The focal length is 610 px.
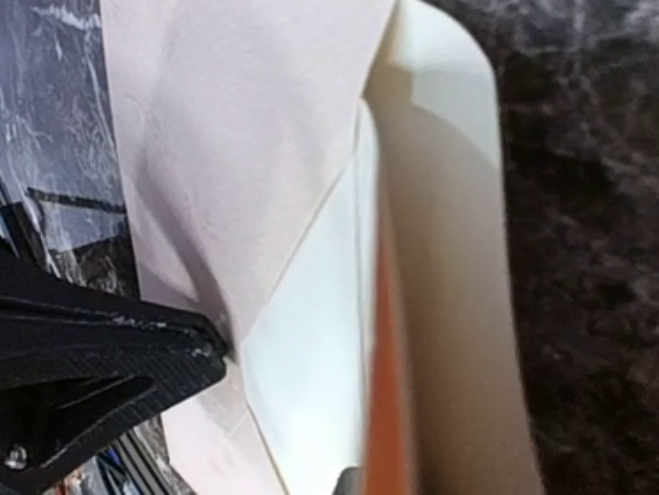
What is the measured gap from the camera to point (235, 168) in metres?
0.108

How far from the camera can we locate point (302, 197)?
9.3cm

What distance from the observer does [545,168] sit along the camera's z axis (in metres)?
0.057

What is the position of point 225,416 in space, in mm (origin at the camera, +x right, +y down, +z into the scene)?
(-27, 44, 153)

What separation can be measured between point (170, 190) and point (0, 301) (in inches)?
1.85

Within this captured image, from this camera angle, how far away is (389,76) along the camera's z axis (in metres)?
0.070

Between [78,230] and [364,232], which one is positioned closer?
[364,232]

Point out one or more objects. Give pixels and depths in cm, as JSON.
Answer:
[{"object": "envelope", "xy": [446, 289], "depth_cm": 7.3}]

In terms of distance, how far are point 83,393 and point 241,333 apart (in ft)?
0.168

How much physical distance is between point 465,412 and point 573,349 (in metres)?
0.020

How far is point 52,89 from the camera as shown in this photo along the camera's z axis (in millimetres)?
219

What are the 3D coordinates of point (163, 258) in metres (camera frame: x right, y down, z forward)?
(-0.044, 0.003, 0.156)

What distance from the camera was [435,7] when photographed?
6.2cm

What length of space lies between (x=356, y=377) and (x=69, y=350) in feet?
0.201

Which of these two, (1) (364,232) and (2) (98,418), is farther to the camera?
(2) (98,418)

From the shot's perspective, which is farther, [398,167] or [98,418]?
[98,418]

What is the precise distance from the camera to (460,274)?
0.232ft

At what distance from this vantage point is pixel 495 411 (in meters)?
0.072
